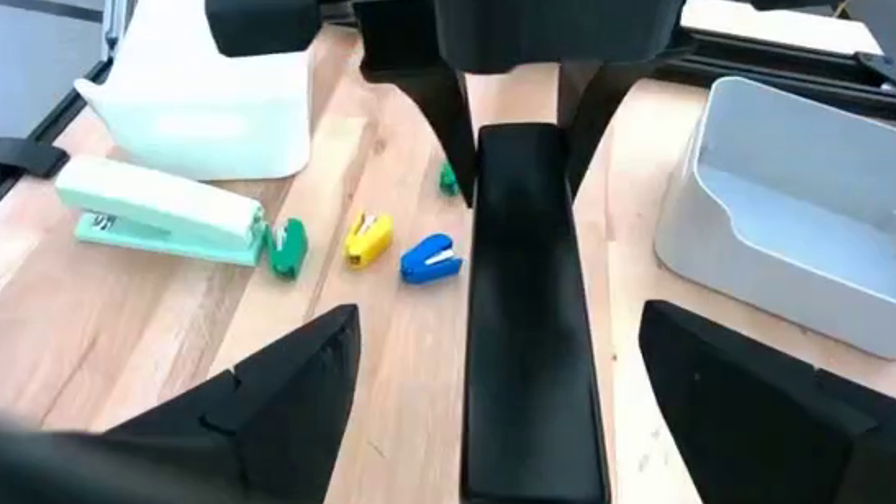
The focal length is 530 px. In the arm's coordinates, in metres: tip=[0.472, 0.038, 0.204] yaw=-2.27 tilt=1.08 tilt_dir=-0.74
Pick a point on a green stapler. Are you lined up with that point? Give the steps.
Green stapler: at (159, 211)
Going straight down, the gripper lands at: (485, 370)
Error right in the image ≈ -0.170 m
Error up in the image ≈ 0.157 m
Image right, in the arm's axes = (cos(yaw), sin(yaw)) = (cos(-2.27), sin(-2.27)) = (-0.644, -0.765)
Image up, in the arm's axes = (-sin(yaw), cos(yaw)) = (0.765, -0.644)
Move = error right · image right + error up · image up = -0.170 · (-0.644, -0.765) + 0.157 · (0.765, -0.644) = (0.230, 0.029) m
New position = tip + move = (0.472, 0.038) + (0.230, 0.029) = (0.702, 0.067) m
Length of the move = √(0.230² + 0.029²) = 0.232 m
Lined up (within 0.02 m)? 0.232 ≥ 0.02, so no
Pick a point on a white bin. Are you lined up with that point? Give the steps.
White bin: at (218, 72)
Going straight down, the gripper lands at: (485, 370)
Error right in the image ≈ -0.150 m
Error up in the image ≈ 0.242 m
Image right, in the arm's axes = (cos(yaw), sin(yaw)) = (cos(-2.27), sin(-2.27)) = (-0.644, -0.765)
Image up, in the arm's axes = (-sin(yaw), cos(yaw)) = (0.765, -0.644)
Move = error right · image right + error up · image up = -0.150 · (-0.644, -0.765) + 0.242 · (0.765, -0.644) = (0.282, -0.041) m
New position = tip + move = (0.472, 0.038) + (0.282, -0.041) = (0.754, -0.003) m
Length of the move = √(0.282² + (-0.041)²) = 0.285 m
Lined up (within 0.02 m)? 0.285 ≥ 0.02, so no
